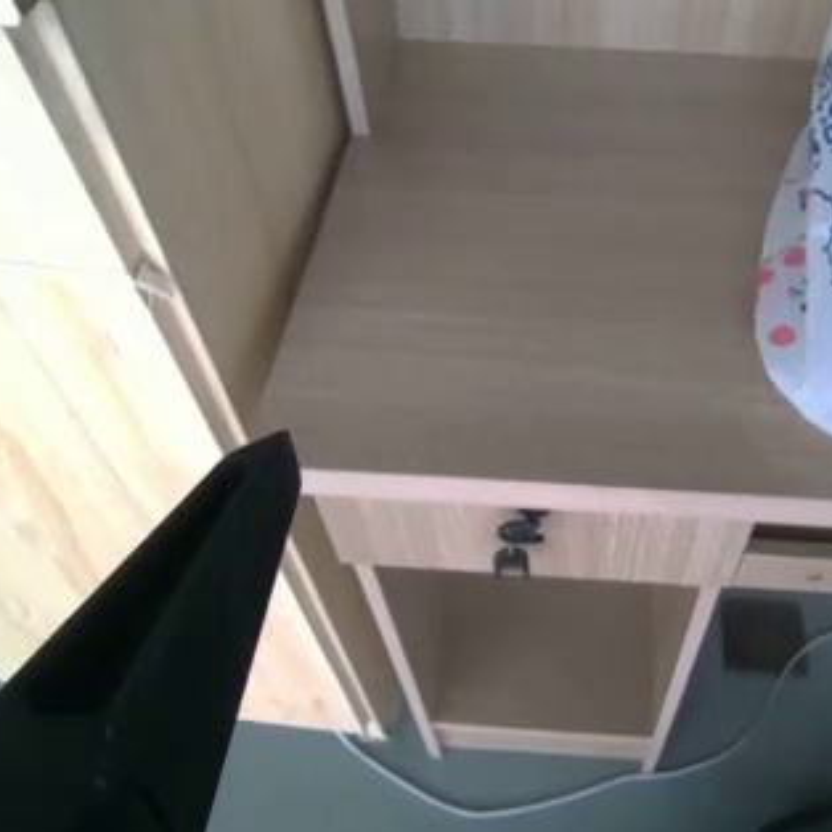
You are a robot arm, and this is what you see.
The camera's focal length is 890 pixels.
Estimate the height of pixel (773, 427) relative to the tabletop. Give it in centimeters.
~0.0 centimeters
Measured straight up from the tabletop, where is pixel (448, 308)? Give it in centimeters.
~0.0 centimeters
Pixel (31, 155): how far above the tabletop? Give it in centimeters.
~18.0 centimeters
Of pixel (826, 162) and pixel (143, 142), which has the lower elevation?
pixel (826, 162)
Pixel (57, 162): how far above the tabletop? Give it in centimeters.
~17.7 centimeters
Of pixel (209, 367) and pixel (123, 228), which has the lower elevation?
pixel (209, 367)
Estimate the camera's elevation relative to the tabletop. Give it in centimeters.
~43.2 centimeters
